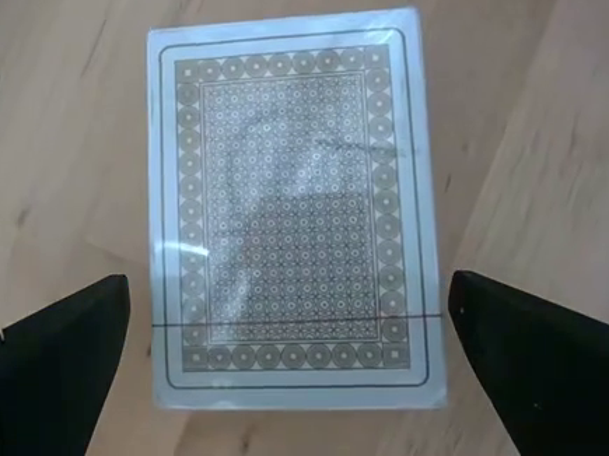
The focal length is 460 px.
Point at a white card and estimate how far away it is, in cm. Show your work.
Location: (294, 288)
Edge pixels: (279, 20), (301, 408)
Span in the image = sqrt((301 - 279)^2 + (408 - 20)^2) = 389 px
Physical span ≈ 8.8 cm
Distance = focal length * physical span / span in the image = 460 * 8.8 / 389 = 10.4 cm
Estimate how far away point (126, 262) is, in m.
0.124
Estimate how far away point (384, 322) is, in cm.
9.9
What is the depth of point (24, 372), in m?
0.066
